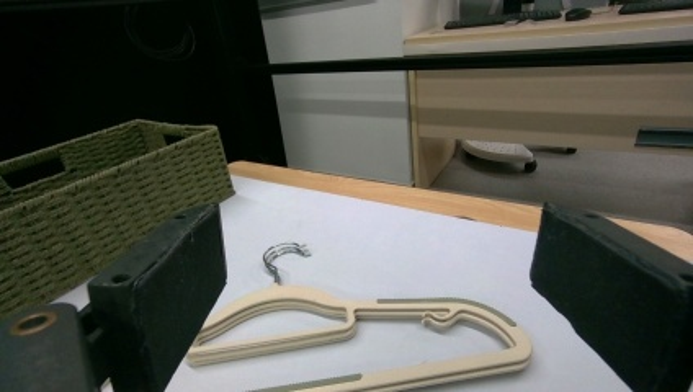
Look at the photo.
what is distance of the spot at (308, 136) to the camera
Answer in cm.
Roughly 190.8 cm

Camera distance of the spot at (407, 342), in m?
Roughly 0.305 m

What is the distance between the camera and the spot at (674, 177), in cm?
Roughly 158.9 cm

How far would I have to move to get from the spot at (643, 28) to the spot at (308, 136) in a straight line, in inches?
Roughly 54.9 in

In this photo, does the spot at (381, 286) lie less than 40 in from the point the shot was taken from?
Yep

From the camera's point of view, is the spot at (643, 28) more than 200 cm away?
Nope

